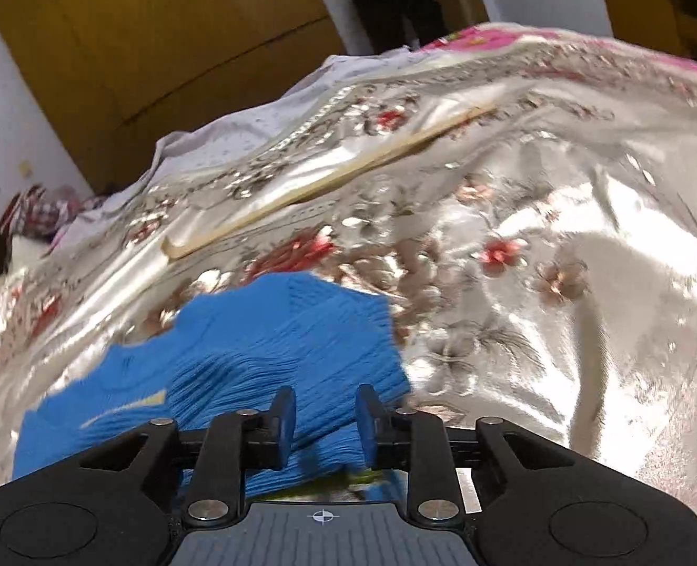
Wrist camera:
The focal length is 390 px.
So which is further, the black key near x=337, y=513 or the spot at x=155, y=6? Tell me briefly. I can't spot any black key.
What is the distance between the shiny floral satin bedspread near x=561, y=263 and the spot at x=486, y=81, measured point to point? Answer in a sentence. The distance from the shiny floral satin bedspread near x=561, y=263 to the spot at x=486, y=81 is 15.8 inches.
I'm checking: the spot at x=549, y=276 further than 4.2 inches from the camera? yep
Give the depth of the spot at x=20, y=84 relative to the camera. Answer in a sentence. In this image, the depth of the spot at x=20, y=84 is roughly 56.3 inches.
